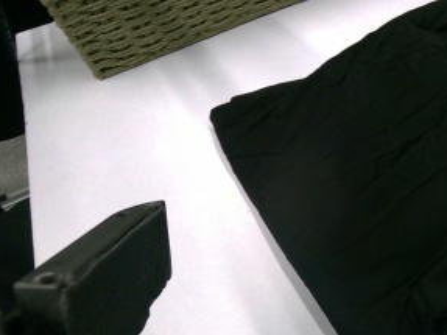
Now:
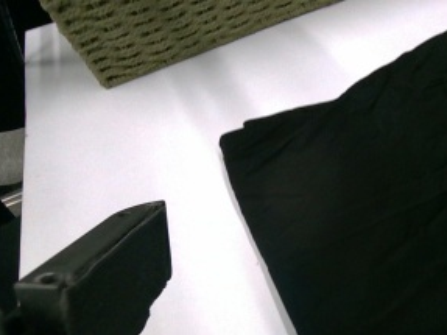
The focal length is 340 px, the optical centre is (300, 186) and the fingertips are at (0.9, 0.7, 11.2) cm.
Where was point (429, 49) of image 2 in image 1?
[390, 29]
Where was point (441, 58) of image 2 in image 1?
[401, 36]
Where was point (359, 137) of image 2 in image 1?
[332, 104]
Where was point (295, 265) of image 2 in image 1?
[282, 206]
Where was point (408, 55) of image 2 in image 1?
[373, 35]
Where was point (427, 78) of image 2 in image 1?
[389, 53]
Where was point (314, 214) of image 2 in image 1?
[296, 165]
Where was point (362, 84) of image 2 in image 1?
[333, 61]
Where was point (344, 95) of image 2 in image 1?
[319, 70]
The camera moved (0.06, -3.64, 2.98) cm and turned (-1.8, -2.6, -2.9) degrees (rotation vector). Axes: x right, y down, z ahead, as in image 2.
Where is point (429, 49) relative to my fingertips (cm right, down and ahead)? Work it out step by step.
In image 1: (390, 29)
Lens distortion: small
Corrected for the turn = (390, 29) rotated by (1.8, 2.6, 2.9) degrees = (417, 19)
Shift in y = 19 - 49 = -30 px
Pixels from centre = 19 - 186 = -167 px
Depth = (focal length * move down - pixels from centre * move ahead) / shift = (340 * (-3.64) - (-167) * 2.98) / (-30) = (-1237.6 - (-497.66)) / (-30) = -739.94 / (-30) = 24.7 cm
Right of the camera ≈ 9.5 cm
Down from the camera ≈ -10.1 cm
Offset = (right, down, depth) - fingertips = (9.5, -10.1, 24.7) - (0.9, 0.7, 11.2) = (8.6, -10.8, 13.5) cm
Between the fingers? no
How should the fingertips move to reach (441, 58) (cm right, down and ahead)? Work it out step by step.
In image 1: (401, 36)
Lens distortion: small
Corrected for the turn = (401, 36) rotated by (1.8, 2.6, 2.9) degrees = (428, 27)
Shift in y = 27 - 58 = -31 px
Pixels from centre = 27 - 186 = -159 px
Depth = (focal length * move down - pixels from centre * move ahead) / shift = (340 * (-3.64) - (-159) * 2.98) / (-31) = (-1237.6 - (-473.82)) / (-31) = -763.78 / (-31) = 24.6 cm
Right of the camera ≈ 10.4 cm
Down from the camera ≈ -9.4 cm
Offset = (right, down, depth) - fingertips = (10.4, -9.4, 24.6) - (0.9, 0.7, 11.2) = (9.5, -10.1, 13.4) cm
Between the fingers? no
